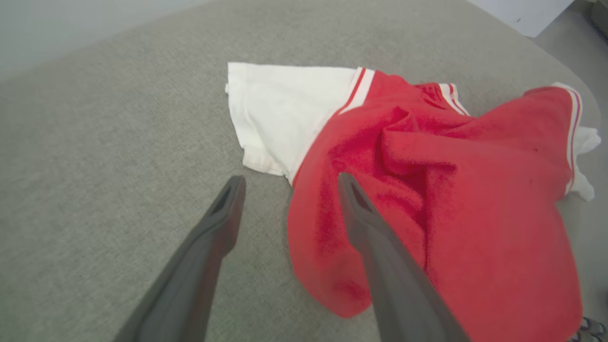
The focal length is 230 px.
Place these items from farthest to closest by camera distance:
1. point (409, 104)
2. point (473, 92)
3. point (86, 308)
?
point (473, 92) > point (409, 104) > point (86, 308)

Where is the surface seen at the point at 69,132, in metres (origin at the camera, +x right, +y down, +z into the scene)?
(-0.183, -0.025, 0.176)

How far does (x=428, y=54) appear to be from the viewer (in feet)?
0.897

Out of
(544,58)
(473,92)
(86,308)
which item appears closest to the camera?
(86,308)

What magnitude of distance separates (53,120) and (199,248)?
8.54 inches

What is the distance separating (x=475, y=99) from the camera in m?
0.247

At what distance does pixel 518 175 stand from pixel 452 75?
0.568ft

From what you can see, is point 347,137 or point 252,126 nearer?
point 347,137

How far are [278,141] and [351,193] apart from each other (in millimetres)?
89

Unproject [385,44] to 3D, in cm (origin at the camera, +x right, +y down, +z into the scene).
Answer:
(9.8, -14.1, 27.2)

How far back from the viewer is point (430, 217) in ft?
0.389

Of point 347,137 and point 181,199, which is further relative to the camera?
point 181,199

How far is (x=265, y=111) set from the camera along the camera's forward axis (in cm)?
17.8

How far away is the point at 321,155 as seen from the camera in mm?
134

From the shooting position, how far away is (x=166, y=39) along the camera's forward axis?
247 millimetres

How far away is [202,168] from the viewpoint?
6.70 inches

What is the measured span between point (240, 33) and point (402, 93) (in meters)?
0.185

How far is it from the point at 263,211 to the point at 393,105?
11.0cm

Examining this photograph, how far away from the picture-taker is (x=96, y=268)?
0.133 meters

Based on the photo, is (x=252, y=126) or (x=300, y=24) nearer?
(x=252, y=126)

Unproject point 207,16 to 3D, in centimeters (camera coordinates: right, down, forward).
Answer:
(-11.4, -17.8, 27.6)

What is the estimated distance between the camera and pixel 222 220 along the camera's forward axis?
0.256ft

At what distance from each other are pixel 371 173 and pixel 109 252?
16.6cm
